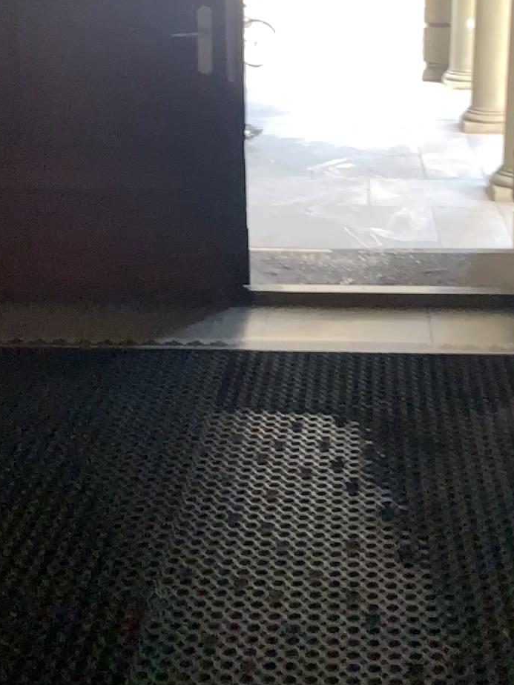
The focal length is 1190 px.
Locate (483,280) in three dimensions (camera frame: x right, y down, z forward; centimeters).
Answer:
(87, -24, 453)

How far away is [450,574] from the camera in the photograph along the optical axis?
272 centimetres

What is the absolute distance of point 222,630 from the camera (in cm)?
255

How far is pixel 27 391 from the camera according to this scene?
12.3 ft

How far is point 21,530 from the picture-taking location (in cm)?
295

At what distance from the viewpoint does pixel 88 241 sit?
448cm

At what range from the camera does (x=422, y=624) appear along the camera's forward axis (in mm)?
2547

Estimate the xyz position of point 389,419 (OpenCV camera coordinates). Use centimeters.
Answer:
(39, 22, 352)

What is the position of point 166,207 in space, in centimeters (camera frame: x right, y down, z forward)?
(-34, -50, 440)

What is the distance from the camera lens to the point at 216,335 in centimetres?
418

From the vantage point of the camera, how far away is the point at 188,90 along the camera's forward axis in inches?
167

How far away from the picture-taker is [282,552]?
9.29 feet
